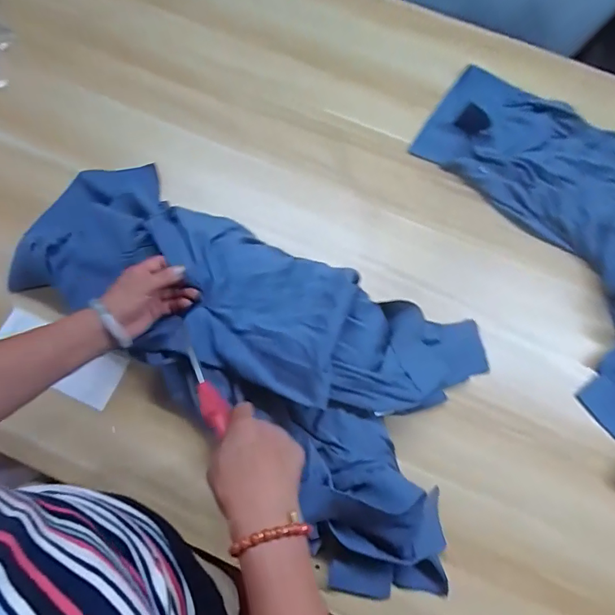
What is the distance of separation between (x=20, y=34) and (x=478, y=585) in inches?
42.24

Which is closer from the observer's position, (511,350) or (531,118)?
(511,350)

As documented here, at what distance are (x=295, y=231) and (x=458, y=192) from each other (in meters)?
0.283

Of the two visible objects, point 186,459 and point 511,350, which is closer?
point 186,459

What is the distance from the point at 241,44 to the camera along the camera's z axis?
27.42 inches

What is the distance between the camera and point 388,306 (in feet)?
1.959

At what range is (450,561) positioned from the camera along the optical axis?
0.592 metres

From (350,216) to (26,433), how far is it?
0.551m

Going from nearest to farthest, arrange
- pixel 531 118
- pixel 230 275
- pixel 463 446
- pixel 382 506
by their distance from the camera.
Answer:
pixel 382 506 < pixel 230 275 < pixel 463 446 < pixel 531 118

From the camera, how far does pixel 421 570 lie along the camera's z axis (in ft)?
1.889

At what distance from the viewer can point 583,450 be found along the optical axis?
25.05 inches

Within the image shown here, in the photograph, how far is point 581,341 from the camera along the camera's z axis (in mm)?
672

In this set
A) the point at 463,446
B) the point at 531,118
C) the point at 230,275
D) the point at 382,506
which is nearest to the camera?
the point at 382,506

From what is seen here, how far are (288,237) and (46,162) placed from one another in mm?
404

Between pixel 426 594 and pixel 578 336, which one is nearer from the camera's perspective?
pixel 426 594

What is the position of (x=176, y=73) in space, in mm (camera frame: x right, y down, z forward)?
(-225, -403, 701)

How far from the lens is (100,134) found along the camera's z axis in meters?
0.670

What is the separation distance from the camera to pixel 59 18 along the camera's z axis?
67.3 cm

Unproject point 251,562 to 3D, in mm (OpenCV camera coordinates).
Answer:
(-42, 183, 329)

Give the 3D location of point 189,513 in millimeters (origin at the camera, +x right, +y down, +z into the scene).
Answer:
(-156, 267, 582)

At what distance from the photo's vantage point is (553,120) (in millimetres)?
759

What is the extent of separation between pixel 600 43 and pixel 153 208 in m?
1.648

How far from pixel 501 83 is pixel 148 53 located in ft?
2.053
